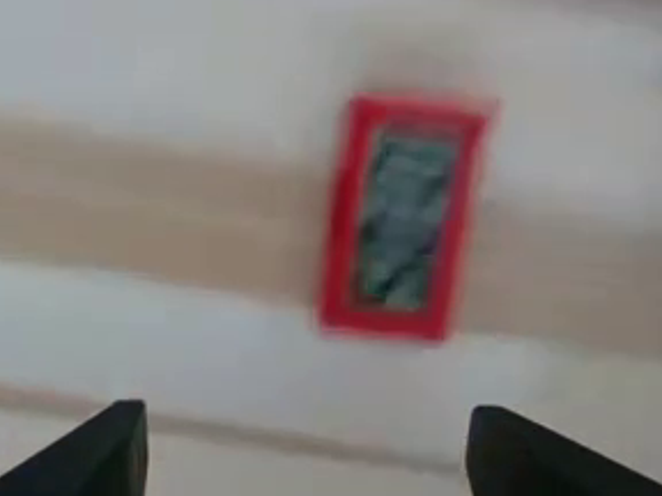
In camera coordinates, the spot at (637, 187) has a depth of 22 centimeters.
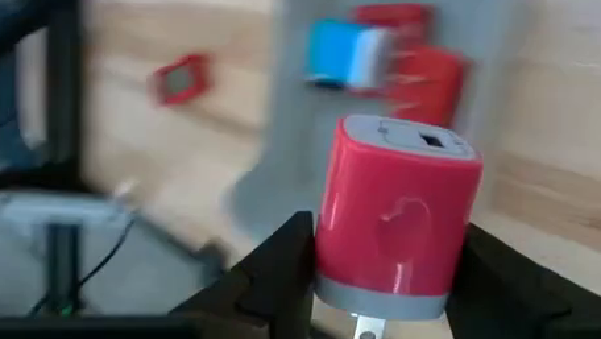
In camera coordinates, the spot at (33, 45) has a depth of 57 centimeters.
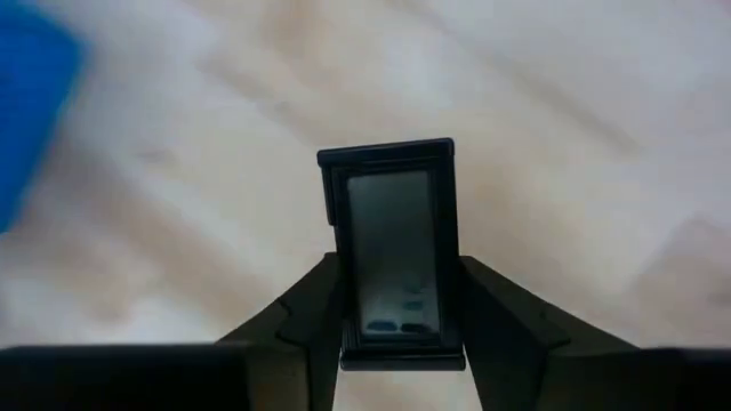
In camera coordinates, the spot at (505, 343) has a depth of 7 centimeters.
